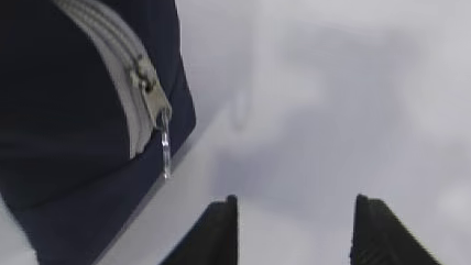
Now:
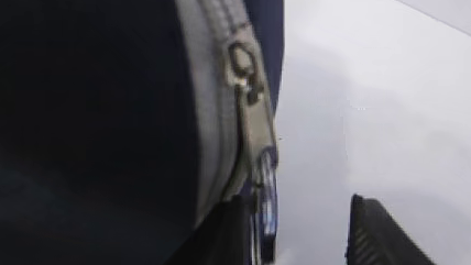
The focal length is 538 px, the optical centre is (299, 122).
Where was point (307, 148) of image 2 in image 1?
[223, 48]
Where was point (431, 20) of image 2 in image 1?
out of view
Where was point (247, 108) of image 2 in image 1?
[146, 95]
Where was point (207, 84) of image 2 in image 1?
[118, 93]
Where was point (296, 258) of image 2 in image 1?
[215, 138]
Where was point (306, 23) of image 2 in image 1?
out of view
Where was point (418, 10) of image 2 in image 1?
out of view
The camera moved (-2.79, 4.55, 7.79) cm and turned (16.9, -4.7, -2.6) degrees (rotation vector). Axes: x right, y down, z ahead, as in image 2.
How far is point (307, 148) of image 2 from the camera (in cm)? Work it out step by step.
Match in image 1: (223, 48)
Lens distortion: small
Without the rotation = (223, 48) rotated by (-16.9, 4.7, 2.6) degrees = (268, 205)
Parallax in y = 205 - 148 = 57 px
Pixels from centre = 205 - 122 = 83 px
Depth = (focal length · move down - pixels from centre · move ahead) / parallax = (538 · 4.55 - 83 · 7.79) / 57 = (2447.9 - 646.57) / 57 = 1801.33 / 57 = 31.6 cm
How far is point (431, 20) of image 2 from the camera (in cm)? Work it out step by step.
Match in image 1: out of view, so can't triangulate
Depth by eye ≈ 44.1 cm
